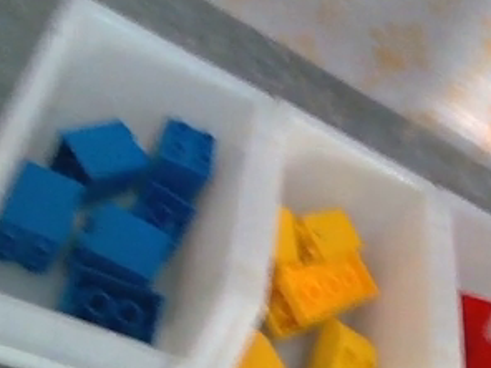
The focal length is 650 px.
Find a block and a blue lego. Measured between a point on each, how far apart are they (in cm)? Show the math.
Block: at (35, 221), depth: about 30.8 cm
Blue lego: at (102, 154), depth: about 34.6 cm
Gap across the image: about 4.3 cm
Depth gap = 34.6 - 30.8 = 3.8 cm
Total distance = sqrt(gap across the image^2 + depth gap^2) = sqrt(4.3^2 + 3.8^2) = 5.7 cm
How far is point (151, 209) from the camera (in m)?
0.36
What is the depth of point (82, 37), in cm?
33.1
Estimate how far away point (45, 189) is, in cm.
31.8
